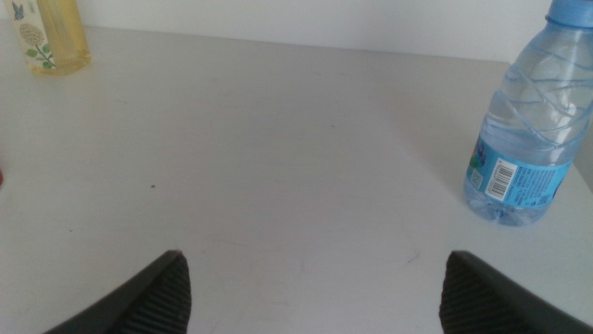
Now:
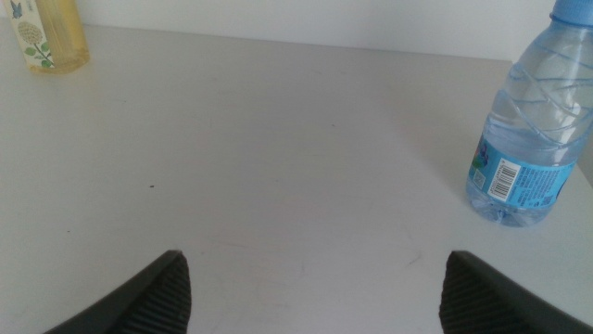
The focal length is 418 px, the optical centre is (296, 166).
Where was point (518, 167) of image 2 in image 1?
[515, 167]
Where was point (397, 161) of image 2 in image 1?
[396, 162]
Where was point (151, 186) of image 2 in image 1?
[152, 187]
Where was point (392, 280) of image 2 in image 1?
[390, 279]
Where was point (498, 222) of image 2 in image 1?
[496, 221]
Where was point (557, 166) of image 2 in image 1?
[553, 166]
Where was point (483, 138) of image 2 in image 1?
[480, 139]
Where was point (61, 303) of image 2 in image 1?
[64, 302]
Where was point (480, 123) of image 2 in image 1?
[477, 124]
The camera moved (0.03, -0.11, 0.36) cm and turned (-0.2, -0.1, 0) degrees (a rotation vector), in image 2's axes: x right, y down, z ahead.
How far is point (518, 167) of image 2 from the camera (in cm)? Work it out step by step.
In image 1: (515, 167)
Lens distortion: small
With the camera's turn undone = (515, 167) rotated by (0.2, 0.1, 0) degrees = (516, 166)
Shift in x = 516 - 518 = -2 px, too small to triangulate
Estimated depth: about 29.3 cm
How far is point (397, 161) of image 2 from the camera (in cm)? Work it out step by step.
In image 1: (396, 162)
Lens distortion: small
With the camera's turn undone = (396, 162) rotated by (0.2, 0.1, 0) degrees = (397, 161)
Shift in x = 397 - 397 = 0 px, too small to triangulate
Estimated depth: about 39.7 cm
